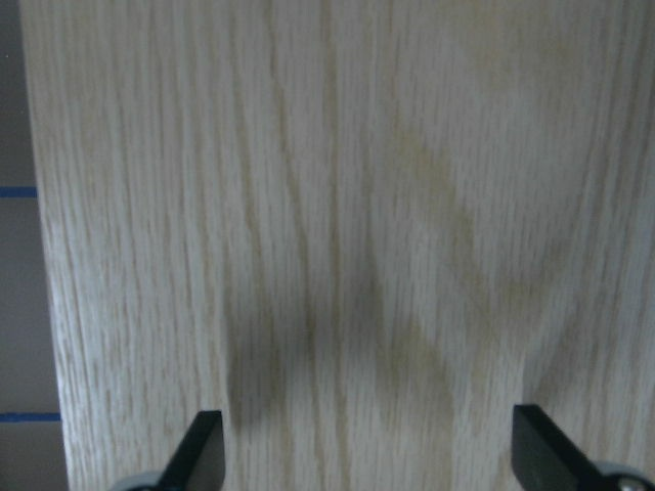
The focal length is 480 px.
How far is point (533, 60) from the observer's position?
0.484 ft

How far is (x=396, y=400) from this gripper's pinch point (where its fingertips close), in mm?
14

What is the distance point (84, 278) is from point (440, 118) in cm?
12.8

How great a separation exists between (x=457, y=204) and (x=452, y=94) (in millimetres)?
35

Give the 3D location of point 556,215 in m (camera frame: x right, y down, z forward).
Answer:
(0.075, -0.010, 0.156)

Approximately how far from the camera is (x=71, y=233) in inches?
6.13

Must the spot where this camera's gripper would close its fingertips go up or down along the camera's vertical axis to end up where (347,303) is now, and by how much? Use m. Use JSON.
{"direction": "up", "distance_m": 0.039}

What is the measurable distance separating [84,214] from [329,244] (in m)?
0.080

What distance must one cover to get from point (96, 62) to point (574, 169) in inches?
6.09

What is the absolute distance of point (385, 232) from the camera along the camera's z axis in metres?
0.157

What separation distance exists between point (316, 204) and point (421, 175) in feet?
0.115

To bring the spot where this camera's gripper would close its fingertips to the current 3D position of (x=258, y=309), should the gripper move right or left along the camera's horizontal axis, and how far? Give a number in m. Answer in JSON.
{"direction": "left", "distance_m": 0.036}

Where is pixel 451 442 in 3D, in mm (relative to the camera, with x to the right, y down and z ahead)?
(44, 70, 171)

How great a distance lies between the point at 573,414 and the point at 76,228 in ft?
0.599

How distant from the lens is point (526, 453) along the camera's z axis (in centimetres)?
13.6

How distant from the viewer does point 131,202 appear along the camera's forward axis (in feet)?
0.506

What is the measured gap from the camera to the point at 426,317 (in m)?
0.162

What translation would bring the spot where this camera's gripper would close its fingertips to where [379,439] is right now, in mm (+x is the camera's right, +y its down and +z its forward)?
(6, 11, 9)

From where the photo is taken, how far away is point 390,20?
0.145 metres

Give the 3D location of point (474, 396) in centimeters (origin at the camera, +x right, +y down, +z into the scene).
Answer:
(5.1, 5.3, 16.7)

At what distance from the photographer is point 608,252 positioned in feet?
0.520

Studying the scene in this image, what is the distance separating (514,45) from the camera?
0.481 feet
